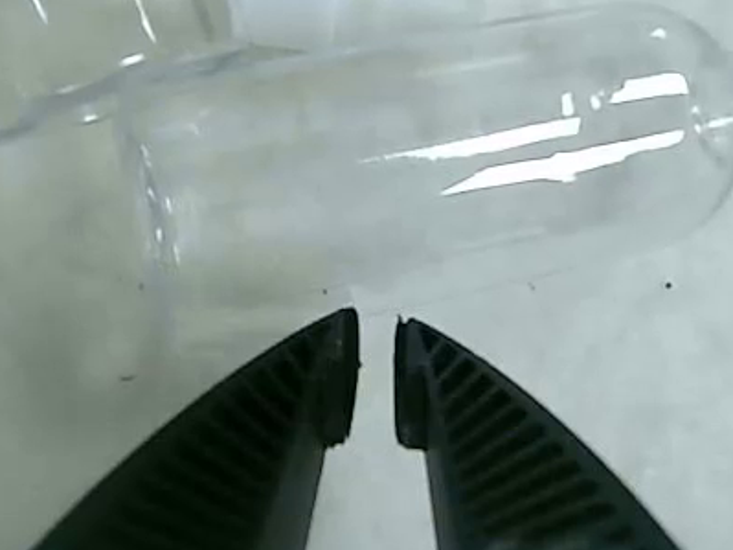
What depth does the camera see the spot at pixel (304, 370) at in cm? 12.7 centimetres
Find the difference in distance from the camera, the spot at pixel (96, 269) versus the spot at pixel (451, 363). (Unit: cm) 3.0 centimetres
Estimate the distance from the camera to the spot at pixel (467, 403). (Unit: cm) 11.8 centimetres
I want to know how far the spot at pixel (636, 423) is from the camera. (Unit: cm) 17.3 centimetres
Depth of the spot at pixel (695, 361) from the viewer in cm? 17.5 centimetres
What distance is the spot at pixel (79, 118) from the camera at in cm? 16.3 centimetres
I need the actual distance from the spot at pixel (304, 370) to the spot at pixel (96, 269), not the on-screen one. (Unit: cm) 5.5 centimetres
What distance separates the spot at pixel (451, 363) from the spot at pixel (467, 403) in cm? 1.3 centimetres
